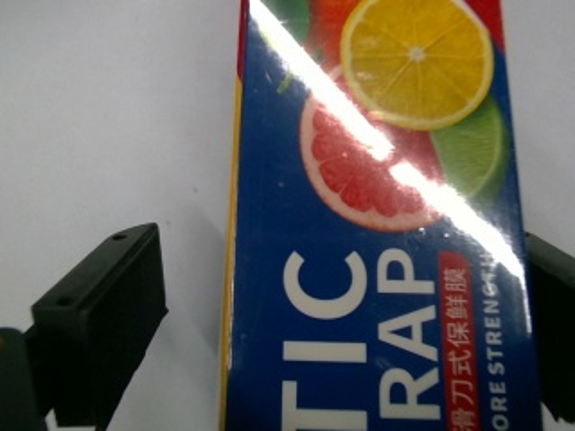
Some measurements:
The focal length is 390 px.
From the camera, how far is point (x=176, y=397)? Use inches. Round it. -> 5 in
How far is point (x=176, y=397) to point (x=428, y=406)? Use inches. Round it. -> 3 in
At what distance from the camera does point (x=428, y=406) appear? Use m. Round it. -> 0.06 m
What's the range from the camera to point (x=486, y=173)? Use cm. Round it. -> 7 cm
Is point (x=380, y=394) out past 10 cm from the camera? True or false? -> false
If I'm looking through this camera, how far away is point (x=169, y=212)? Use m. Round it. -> 0.13 m
